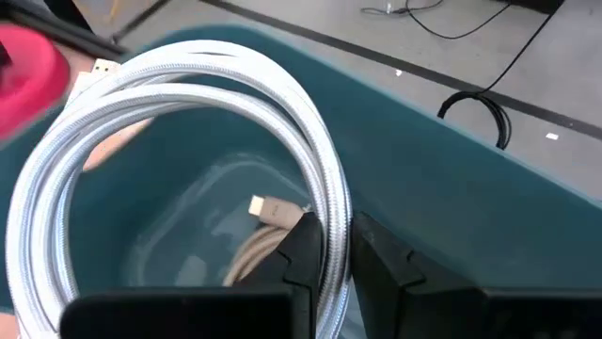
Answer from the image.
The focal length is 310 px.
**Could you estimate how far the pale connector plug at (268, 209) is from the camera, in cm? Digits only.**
22.0

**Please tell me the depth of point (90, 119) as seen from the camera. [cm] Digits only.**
11.2

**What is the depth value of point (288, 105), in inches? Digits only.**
4.0

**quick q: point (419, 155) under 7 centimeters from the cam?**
No.

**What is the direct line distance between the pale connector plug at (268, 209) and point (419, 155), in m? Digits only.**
0.111

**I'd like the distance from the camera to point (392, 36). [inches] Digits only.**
64.4

